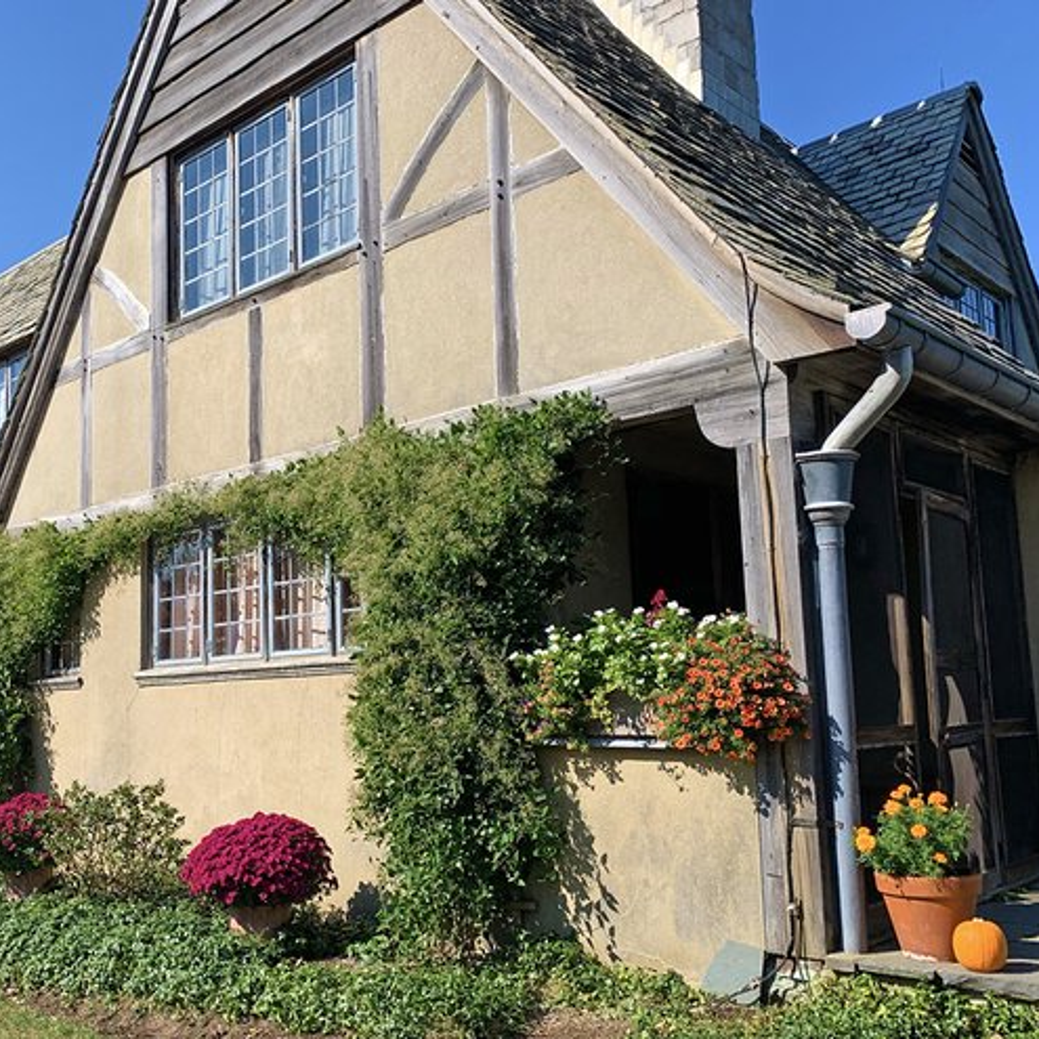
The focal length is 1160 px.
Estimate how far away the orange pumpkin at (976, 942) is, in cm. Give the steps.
Edges: (951, 944), (1008, 944)
Real size: about 27.6 cm
Size in pixels = 1008 - 951 = 57 px
Depth = focal length * real size / size in pixels = 1160 * 27.6 / 57 = 561.7 cm
